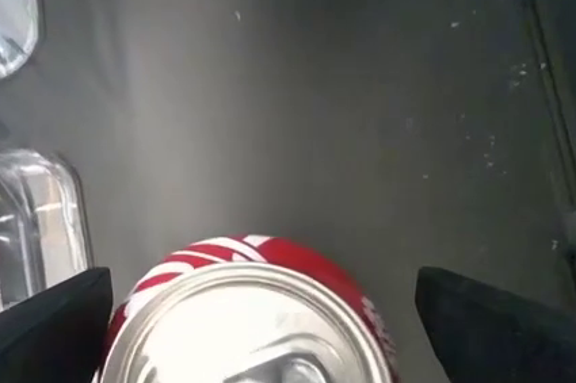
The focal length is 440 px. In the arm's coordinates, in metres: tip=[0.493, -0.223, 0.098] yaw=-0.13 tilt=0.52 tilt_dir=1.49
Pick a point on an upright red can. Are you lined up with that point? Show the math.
Upright red can: pixel (254, 352)
Where the gripper would land: (270, 290)
Gap right in the picture ≈ -0.005 m
Gap up in the picture ≈ -0.011 m
Picture right, in the arm's axes = (cos(yaw), sin(yaw)) = (cos(-0.13), sin(-0.13)) = (0.992, -0.130)
Picture up, in the arm's axes = (-sin(yaw), cos(yaw)) = (0.130, 0.992)
Move = gap right * picture right + gap up * picture up = -0.005 * (0.992, -0.130) + (-0.011) * (0.130, 0.992) = (-0.006, -0.010) m
New position = tip + move = (0.493, -0.223) + (-0.006, -0.010) = (0.487, -0.233) m
Distance to move = sqrt((-0.006)^2 + (-0.010)^2) = 0.012 m
Lined up (within 0.02 m)? 0.012 < 0.02, so yes
